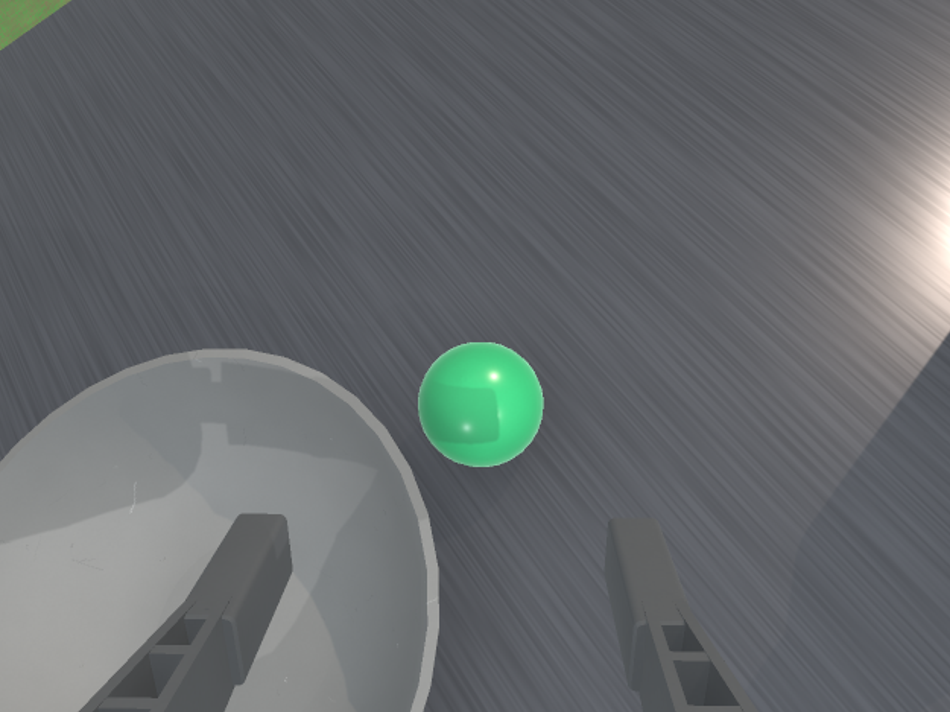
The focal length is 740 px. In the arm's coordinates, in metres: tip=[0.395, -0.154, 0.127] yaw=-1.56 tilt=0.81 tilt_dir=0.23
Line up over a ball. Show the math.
Ball: at (481, 403)
Spot straight below the gripper: (527, 601)
Gap right in the image: about -0.006 m
Gap up in the image: about 0.052 m
Image right, in the arm's axes = (cos(yaw), sin(yaw)) = (cos(-1.56), sin(-1.56)) = (0.011, -1.000)
Image up, in the arm's axes = (-sin(yaw), cos(yaw)) = (1.000, 0.011)
Move = gap right * image right + gap up * image up = -0.006 * (0.011, -1.000) + 0.052 * (1.000, 0.011) = (0.052, 0.007) m
Target = tip + move = (0.395, -0.154) + (0.052, 0.007) = (0.447, -0.147) m
Length of the move = sqrt(0.052^2 + 0.007^2) = 0.052 m
Lined up to begin with (within 0.02 m)? 0.052 >= 0.02, so no
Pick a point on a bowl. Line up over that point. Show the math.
Bowl: at (140, 543)
Spot straight below the gripper: (527, 601)
Gap right in the image: about -0.135 m
Gap up in the image: about 0.020 m
Image right, in the arm's axes = (cos(yaw), sin(yaw)) = (cos(-1.56), sin(-1.56)) = (0.011, -1.000)
Image up, in the arm's axes = (-sin(yaw), cos(yaw)) = (1.000, 0.011)
Move = gap right * image right + gap up * image up = -0.135 * (0.011, -1.000) + 0.020 * (1.000, 0.011) = (0.019, 0.135) m
Target = tip + move = (0.395, -0.154) + (0.019, 0.135) = (0.414, -0.019) m
Length of the move = sqrt(0.019^2 + 0.135^2) = 0.136 m
Lined up to begin with (within 0.02 m)? 0.136 >= 0.02, so no
